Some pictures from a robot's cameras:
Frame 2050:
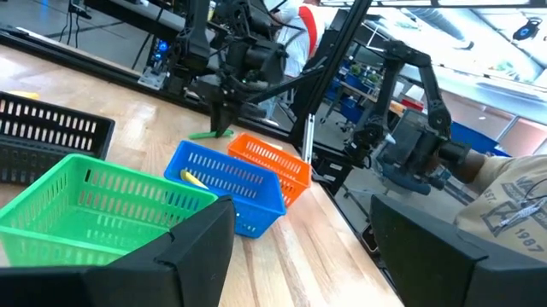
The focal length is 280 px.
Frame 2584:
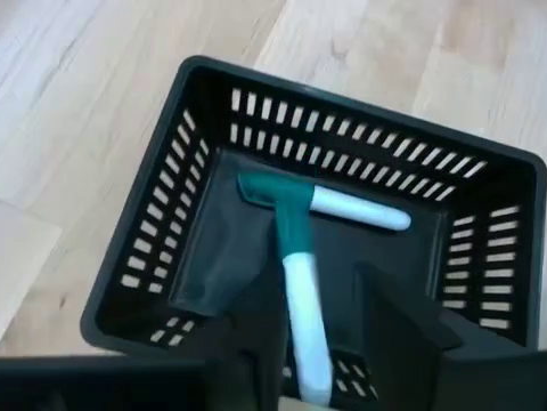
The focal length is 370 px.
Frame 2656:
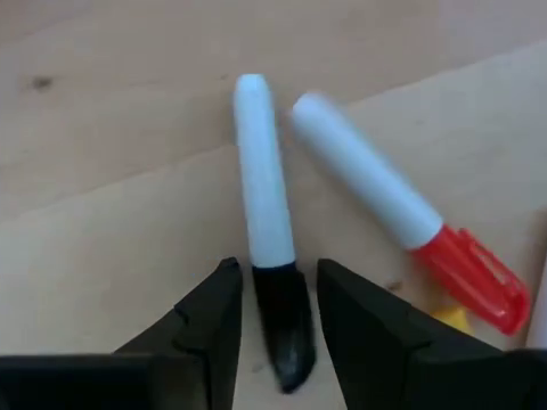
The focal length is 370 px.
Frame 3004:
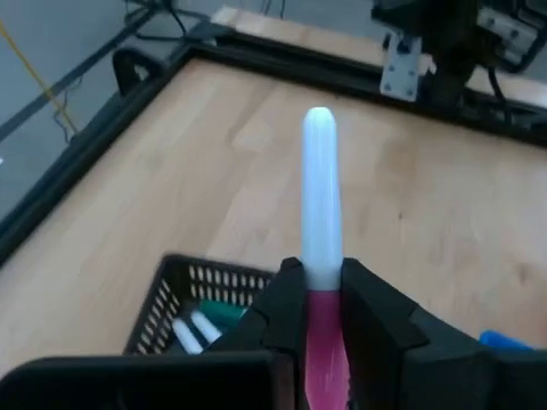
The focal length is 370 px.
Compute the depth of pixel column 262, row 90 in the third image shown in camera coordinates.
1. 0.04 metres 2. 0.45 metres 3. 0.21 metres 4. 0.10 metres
4
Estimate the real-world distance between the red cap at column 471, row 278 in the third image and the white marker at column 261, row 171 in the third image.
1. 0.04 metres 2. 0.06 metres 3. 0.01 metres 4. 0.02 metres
2
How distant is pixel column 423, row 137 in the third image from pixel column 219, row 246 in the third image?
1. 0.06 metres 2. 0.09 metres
1
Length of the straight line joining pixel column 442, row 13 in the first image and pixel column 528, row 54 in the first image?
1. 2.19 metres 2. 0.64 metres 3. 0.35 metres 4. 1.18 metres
4
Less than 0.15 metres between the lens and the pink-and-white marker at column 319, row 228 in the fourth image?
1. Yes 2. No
1
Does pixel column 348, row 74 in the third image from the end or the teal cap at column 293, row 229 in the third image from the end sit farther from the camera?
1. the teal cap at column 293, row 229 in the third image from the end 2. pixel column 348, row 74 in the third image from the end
2
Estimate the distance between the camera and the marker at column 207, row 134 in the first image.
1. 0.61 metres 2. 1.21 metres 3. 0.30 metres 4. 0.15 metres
1
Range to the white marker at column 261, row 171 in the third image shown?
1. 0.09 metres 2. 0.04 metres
1
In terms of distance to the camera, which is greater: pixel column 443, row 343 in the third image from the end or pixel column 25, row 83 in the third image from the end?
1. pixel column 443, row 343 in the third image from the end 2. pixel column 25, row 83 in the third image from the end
2
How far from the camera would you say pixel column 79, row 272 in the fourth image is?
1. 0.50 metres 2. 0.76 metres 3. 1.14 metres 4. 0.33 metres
4
